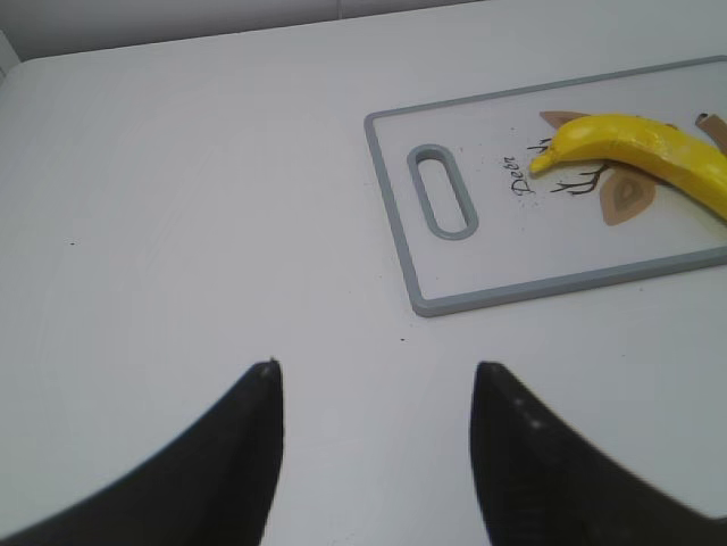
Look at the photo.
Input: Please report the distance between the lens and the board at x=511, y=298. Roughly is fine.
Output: 15 inches.
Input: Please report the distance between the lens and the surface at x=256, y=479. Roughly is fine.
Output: 4 inches.
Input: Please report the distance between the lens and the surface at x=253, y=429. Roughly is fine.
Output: 4 inches.
